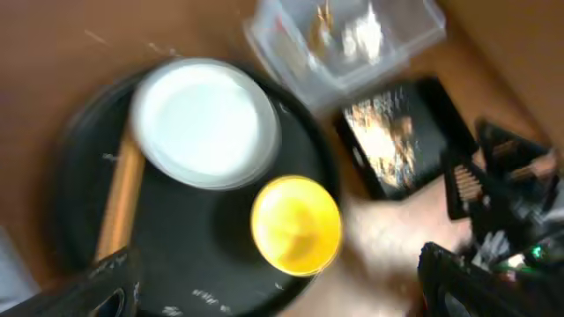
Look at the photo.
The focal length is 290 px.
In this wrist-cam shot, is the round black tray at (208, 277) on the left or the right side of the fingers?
left

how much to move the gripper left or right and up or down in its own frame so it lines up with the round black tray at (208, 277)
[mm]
left 90, down 209

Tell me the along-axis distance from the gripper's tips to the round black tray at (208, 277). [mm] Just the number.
177

